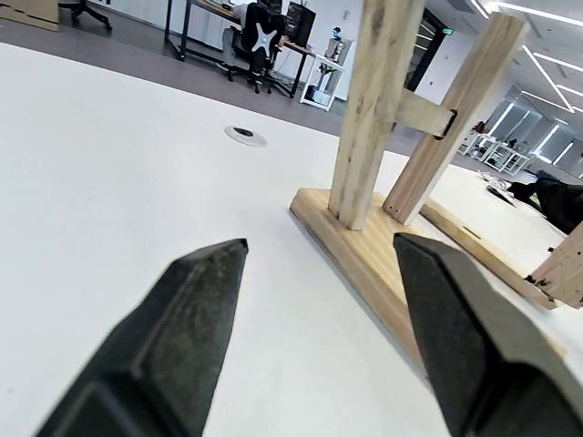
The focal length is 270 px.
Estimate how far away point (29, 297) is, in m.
0.14
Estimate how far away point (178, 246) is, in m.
0.20
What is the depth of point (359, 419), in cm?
15.4
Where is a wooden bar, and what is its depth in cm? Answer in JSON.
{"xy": [389, 25], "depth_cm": 17.2}
